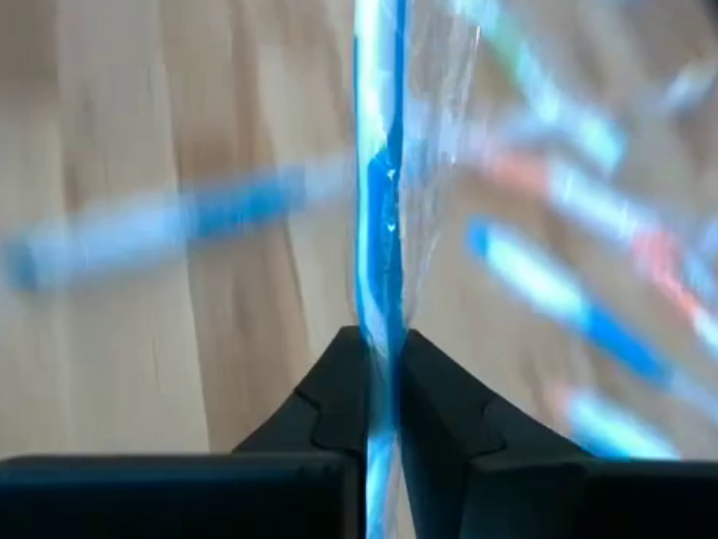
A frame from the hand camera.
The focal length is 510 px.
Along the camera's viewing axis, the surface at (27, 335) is 0.169 metres out.
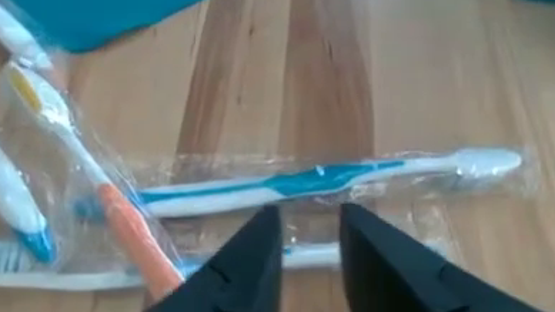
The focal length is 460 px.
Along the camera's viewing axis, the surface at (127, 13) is 0.235 metres out.
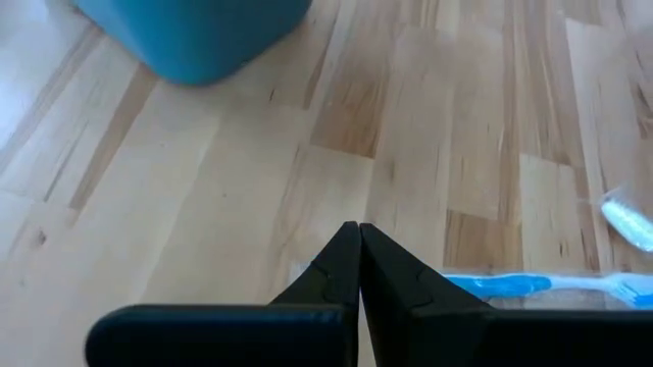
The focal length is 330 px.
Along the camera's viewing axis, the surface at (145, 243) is 0.154 metres out.
